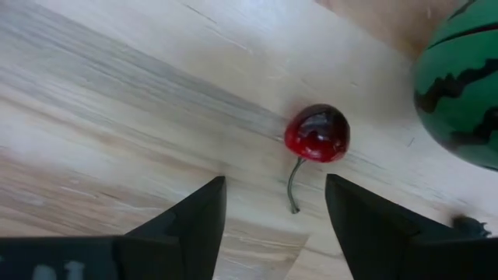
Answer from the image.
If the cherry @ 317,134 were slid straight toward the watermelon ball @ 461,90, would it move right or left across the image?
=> Right
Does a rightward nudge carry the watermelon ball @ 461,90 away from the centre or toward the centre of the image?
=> Away from the centre
